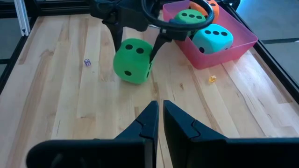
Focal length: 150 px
Width of the bright green die located at (133, 60) please. Report lengths in inches.

3.2 in

What's the spatial distance between the bright green die located at (133, 60) and the pink tray located at (224, 59)? Report lengths in inches.

10.5 in

Depth reading at the bright green die located at (133, 60)? Report lengths in inches.

13.0 in

